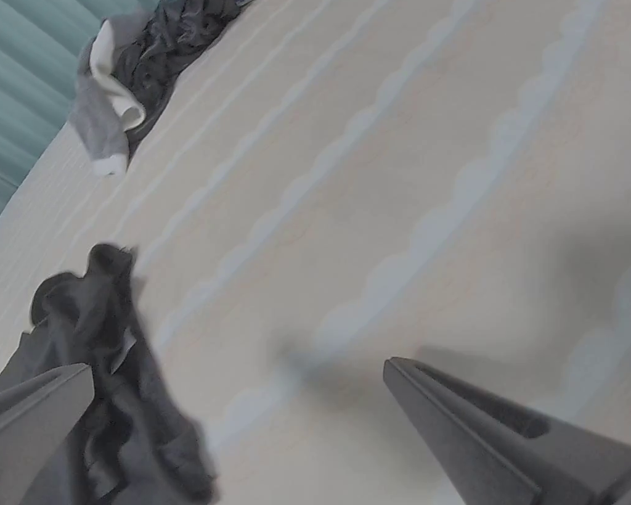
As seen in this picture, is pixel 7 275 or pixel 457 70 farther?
pixel 7 275

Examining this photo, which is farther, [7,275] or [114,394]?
[7,275]

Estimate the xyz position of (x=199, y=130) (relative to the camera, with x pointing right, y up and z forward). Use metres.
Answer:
(-0.107, 0.117, 0.277)

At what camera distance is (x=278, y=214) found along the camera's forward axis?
7.23 inches

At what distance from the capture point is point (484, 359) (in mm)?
109

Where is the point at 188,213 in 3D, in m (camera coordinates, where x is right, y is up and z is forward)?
(-0.096, 0.029, 0.229)

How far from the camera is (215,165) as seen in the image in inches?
9.32

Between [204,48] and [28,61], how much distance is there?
4.517 ft

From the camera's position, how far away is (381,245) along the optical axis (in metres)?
0.15

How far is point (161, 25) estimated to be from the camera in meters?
0.33

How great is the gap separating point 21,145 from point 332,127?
181.4 centimetres

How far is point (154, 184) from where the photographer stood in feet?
0.91

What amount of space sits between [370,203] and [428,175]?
3.0cm

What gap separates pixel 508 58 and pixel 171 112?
1.135ft

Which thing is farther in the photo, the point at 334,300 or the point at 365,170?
the point at 365,170

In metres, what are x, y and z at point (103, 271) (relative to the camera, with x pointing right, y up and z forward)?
(-0.164, -0.019, 0.215)

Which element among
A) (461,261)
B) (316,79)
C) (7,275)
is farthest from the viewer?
(7,275)

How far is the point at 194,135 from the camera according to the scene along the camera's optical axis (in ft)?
0.91

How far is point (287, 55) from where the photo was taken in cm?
25.6

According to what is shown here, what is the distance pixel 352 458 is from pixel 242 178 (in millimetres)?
176

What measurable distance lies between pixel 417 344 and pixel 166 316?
0.15 meters

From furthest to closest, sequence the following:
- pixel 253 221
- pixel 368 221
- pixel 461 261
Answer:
pixel 253 221 > pixel 368 221 > pixel 461 261

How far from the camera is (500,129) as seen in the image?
13.7cm
